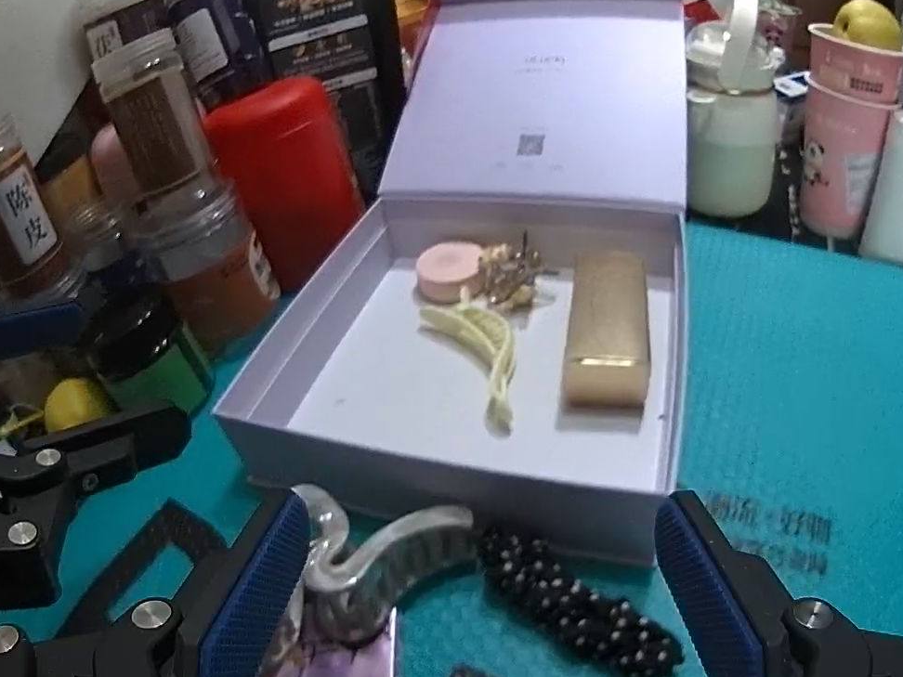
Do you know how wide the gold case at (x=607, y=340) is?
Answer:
Roughly 4.3 cm.
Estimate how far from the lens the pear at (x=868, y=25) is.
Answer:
Roughly 30.0 cm.
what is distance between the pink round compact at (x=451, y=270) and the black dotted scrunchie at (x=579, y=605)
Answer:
Roughly 24.3 cm.
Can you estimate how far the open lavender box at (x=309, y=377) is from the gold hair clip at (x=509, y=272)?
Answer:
Roughly 14.2 cm.
